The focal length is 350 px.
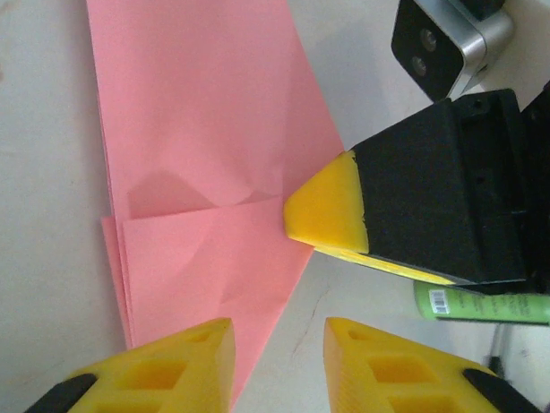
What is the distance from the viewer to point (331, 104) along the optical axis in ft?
0.750

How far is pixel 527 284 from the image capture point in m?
0.108

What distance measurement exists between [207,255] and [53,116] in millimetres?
68

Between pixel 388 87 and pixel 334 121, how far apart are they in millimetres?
118

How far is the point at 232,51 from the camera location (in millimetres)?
161

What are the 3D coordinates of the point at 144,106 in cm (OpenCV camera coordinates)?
(-4.6, -3.6, 12.4)

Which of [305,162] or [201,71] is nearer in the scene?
[201,71]

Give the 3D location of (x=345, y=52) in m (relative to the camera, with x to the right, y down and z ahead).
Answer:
(0.051, -0.113, 0.256)

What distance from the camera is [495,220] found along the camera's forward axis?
10.7 centimetres

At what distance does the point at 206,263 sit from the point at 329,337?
62 millimetres

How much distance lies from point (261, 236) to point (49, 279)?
0.082 meters

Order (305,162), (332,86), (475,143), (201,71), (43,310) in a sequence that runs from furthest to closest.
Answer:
(332,86)
(305,162)
(201,71)
(475,143)
(43,310)

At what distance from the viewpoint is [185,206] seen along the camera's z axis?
0.130 meters

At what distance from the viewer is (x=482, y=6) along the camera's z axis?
125 millimetres

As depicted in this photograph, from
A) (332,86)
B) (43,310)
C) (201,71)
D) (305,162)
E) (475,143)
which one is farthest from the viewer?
(332,86)

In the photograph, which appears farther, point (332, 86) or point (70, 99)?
point (332, 86)

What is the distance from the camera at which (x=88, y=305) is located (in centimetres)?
10.1

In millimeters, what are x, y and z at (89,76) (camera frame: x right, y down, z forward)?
(-59, -41, 111)

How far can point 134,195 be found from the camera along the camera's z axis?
117mm

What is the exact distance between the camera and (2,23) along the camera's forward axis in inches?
3.75

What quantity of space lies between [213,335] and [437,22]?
0.137m

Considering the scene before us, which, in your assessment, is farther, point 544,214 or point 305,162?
point 305,162
